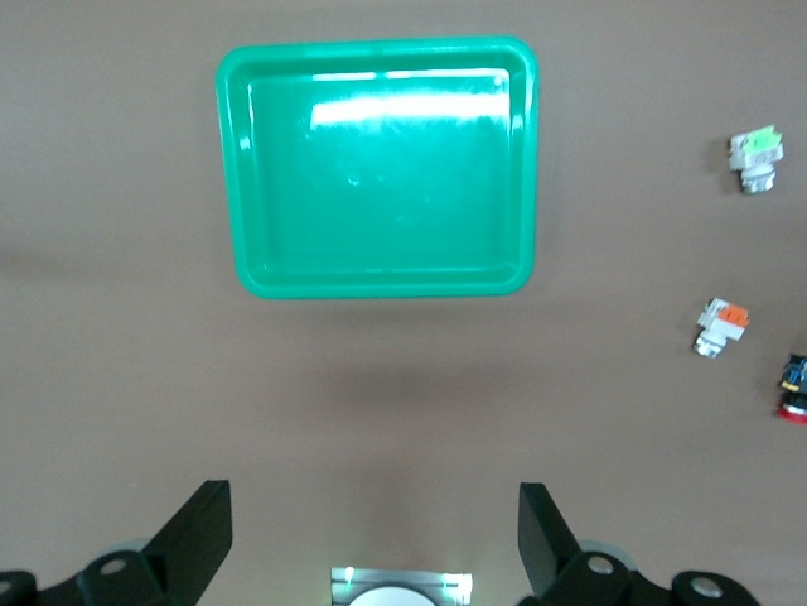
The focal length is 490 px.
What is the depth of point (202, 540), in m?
0.13
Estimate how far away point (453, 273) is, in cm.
56.0
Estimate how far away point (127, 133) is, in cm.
54.5
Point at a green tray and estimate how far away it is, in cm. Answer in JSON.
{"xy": [382, 158], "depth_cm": 53.8}
